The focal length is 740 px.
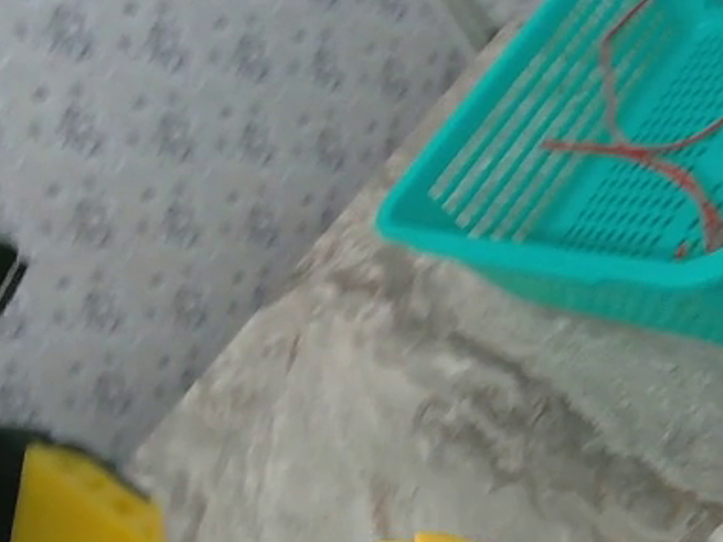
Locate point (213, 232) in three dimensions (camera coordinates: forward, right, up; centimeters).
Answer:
(78.0, -15.3, 4.0)

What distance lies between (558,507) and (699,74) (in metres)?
0.345

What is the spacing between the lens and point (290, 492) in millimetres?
515

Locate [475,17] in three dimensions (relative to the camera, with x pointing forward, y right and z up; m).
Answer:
(0.871, 0.135, 0.299)

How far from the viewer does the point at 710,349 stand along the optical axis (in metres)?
0.370

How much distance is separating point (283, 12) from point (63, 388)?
0.441 m

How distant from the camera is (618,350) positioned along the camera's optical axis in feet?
1.345

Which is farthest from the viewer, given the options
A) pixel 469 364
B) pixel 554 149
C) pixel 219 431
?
pixel 219 431

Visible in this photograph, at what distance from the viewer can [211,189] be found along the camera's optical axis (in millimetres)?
771

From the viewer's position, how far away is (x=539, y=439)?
0.404 meters

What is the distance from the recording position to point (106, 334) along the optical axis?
74.1 cm

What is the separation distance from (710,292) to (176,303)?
58.0 cm

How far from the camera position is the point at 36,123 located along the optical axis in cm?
68.2

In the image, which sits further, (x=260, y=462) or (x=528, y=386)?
(x=260, y=462)

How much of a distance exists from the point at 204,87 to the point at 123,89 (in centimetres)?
7.8

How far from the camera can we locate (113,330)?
743 millimetres

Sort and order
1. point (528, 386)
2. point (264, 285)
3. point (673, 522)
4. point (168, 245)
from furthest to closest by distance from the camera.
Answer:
1. point (264, 285)
2. point (168, 245)
3. point (528, 386)
4. point (673, 522)

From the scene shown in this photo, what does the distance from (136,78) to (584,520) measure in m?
0.577

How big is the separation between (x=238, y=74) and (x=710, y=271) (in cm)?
59.6

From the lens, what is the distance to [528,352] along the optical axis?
1.496ft

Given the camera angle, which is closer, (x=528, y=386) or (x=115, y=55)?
(x=528, y=386)

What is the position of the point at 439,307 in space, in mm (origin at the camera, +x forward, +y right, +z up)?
(548, 59, -28)

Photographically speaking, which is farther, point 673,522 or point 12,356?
point 12,356
